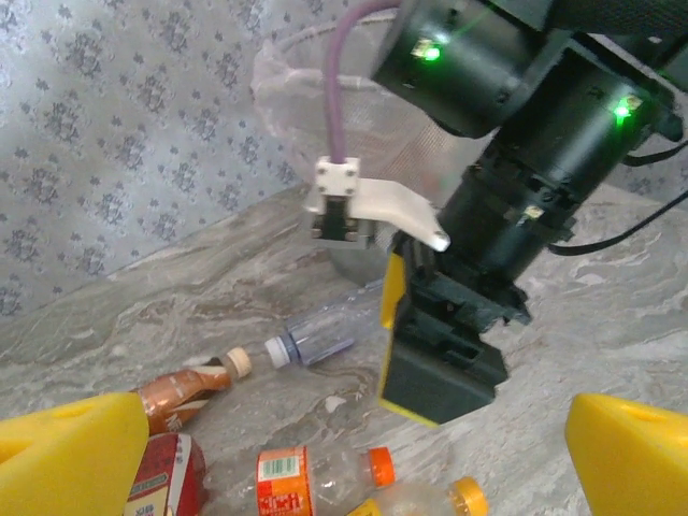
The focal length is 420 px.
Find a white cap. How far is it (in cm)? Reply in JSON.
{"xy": [275, 346], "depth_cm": 45.5}
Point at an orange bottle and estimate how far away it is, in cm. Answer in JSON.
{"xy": [173, 398], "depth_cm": 41.2}
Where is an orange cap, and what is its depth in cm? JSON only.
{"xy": [381, 457], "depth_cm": 35.6}
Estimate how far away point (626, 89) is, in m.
0.172
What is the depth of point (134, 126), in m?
0.578
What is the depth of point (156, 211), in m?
0.652
